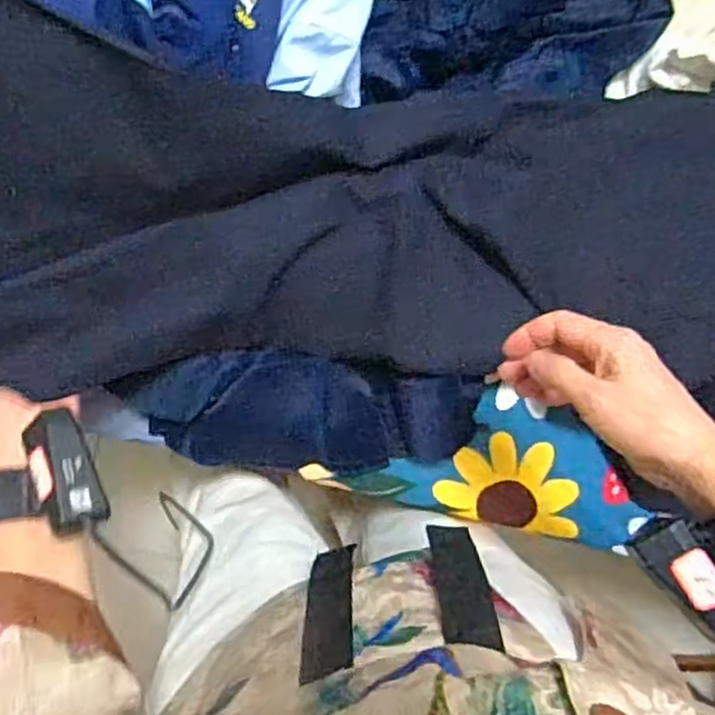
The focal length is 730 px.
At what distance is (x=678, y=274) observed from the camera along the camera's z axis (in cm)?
75.1

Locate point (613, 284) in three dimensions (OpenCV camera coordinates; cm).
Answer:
(24.7, -7.3, 73.1)

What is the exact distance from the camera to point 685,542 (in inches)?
16.65

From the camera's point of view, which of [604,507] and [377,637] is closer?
[377,637]

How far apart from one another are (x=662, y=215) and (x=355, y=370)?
0.343 m

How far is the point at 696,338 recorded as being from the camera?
76.8 cm

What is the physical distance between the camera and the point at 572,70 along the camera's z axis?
0.701 metres

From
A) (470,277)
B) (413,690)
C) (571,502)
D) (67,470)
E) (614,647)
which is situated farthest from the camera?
(571,502)

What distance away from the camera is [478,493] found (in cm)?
79.1

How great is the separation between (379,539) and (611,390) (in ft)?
1.466

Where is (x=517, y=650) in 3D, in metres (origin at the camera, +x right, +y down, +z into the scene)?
(0.087, 0.161, 0.429)

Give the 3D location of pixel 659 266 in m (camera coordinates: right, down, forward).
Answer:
(0.297, -0.093, 0.746)

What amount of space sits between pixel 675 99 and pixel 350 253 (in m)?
0.370

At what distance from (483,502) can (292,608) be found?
329 millimetres

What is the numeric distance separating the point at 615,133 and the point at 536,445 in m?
0.325

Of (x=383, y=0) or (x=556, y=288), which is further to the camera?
(x=556, y=288)

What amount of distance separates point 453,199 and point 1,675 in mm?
501

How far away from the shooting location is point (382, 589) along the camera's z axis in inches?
19.58

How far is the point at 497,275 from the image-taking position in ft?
2.256

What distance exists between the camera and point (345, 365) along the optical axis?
694 mm

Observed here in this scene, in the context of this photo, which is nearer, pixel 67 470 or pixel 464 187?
pixel 67 470

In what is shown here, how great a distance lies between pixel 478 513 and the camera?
798mm

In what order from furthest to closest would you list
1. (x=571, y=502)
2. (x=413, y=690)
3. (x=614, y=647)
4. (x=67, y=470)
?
(x=571, y=502) > (x=614, y=647) > (x=67, y=470) > (x=413, y=690)
